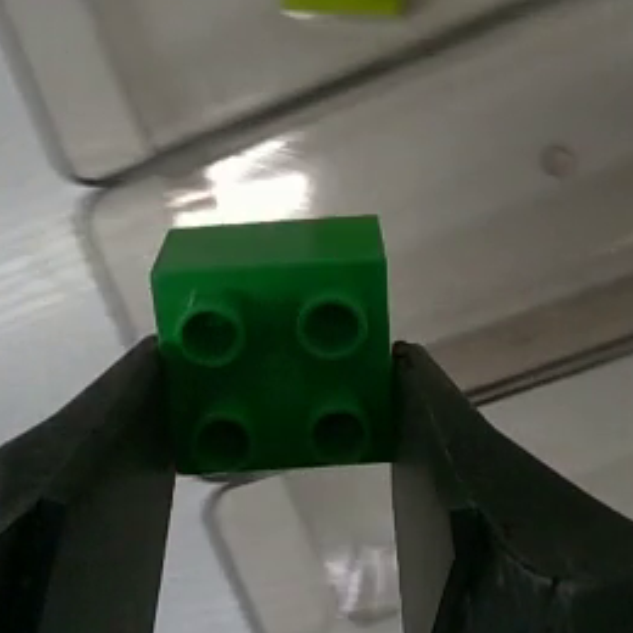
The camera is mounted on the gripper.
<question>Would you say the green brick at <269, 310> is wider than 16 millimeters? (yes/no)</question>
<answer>yes</answer>
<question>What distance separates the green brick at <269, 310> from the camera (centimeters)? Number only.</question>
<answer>13.1</answer>
